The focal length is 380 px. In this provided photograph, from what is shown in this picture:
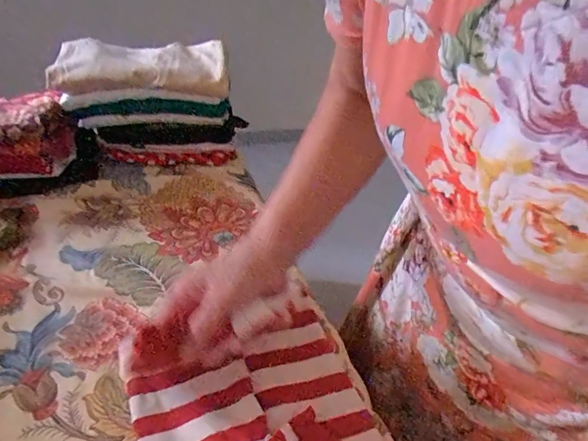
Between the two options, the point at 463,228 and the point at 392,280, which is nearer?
the point at 463,228

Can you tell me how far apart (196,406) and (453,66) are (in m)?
0.384

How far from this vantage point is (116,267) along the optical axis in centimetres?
51.8

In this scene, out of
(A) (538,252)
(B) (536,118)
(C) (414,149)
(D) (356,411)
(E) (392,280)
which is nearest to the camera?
(B) (536,118)

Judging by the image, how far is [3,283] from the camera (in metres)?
0.487

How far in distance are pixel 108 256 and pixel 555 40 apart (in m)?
0.537

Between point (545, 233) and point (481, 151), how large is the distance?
5.2cm

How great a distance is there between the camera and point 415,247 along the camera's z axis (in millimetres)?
479

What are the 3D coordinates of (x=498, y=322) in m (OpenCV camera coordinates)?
(0.181, 0.091, 0.342)

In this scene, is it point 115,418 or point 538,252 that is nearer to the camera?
point 538,252

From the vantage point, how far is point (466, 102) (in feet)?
0.668

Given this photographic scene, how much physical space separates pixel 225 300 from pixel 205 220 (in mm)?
280

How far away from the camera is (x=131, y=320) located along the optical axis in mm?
466

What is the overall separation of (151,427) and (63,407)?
9.5 centimetres

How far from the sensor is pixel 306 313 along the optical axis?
0.488 meters

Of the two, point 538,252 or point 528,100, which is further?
point 538,252

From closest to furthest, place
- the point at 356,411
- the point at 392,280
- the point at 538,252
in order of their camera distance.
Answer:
the point at 538,252 < the point at 356,411 < the point at 392,280

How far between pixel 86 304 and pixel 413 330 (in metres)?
0.418

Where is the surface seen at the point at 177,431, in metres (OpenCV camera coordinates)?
(-0.114, 0.206, 0.377)

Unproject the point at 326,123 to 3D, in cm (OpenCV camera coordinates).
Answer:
(3.4, -10.1, 39.8)

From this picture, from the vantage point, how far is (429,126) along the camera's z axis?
237mm

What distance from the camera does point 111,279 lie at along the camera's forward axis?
1.651 ft

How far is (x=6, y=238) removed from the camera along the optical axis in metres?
0.520
